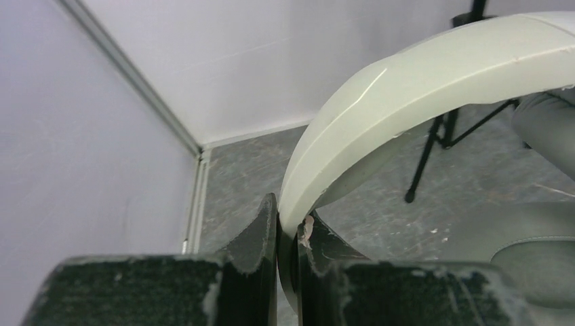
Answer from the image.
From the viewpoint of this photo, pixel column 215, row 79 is 0.707 meters away.
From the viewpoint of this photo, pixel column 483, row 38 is 0.077 meters away.
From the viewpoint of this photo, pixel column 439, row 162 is 0.630 meters away.
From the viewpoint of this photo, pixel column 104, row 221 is 0.532 meters away.
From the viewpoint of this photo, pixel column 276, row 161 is 0.752 meters away.
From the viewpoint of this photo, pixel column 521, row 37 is 0.072 meters away.
